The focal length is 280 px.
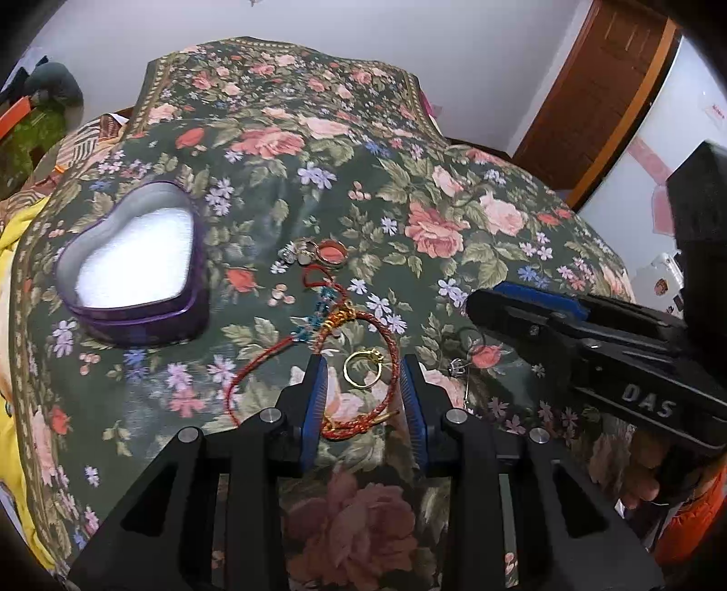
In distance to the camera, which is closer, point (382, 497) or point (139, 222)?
point (382, 497)

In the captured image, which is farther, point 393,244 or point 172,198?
point 393,244

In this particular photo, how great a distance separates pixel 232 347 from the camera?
12.2cm

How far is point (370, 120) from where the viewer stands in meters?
0.521

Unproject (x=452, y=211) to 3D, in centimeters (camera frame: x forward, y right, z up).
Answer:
(22.7, 7.6, 7.0)

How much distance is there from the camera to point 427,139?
0.554m

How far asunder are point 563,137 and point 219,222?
203.7 cm

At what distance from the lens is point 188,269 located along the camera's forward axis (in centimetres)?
10.6

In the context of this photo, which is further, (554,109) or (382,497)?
(554,109)

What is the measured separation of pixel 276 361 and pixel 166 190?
0.402 ft

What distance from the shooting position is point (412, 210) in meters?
0.217

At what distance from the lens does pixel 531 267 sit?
18.0 cm

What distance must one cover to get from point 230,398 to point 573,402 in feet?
0.631

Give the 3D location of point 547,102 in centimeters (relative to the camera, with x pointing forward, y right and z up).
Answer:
(129.7, 128.3, 133.6)

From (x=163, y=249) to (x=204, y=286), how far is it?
0.099 feet

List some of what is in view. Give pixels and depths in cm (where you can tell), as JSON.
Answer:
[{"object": "floral bedspread", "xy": [409, 172], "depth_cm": 22.8}, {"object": "purple heart-shaped tin", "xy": [136, 313], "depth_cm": 9.0}, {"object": "wooden door", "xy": [604, 82]}, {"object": "yellow blanket", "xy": [11, 254]}, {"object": "red braided bracelet", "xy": [394, 363]}, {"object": "gold ring", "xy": [362, 367]}]

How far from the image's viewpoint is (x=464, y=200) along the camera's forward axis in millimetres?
235

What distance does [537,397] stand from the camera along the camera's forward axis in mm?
135
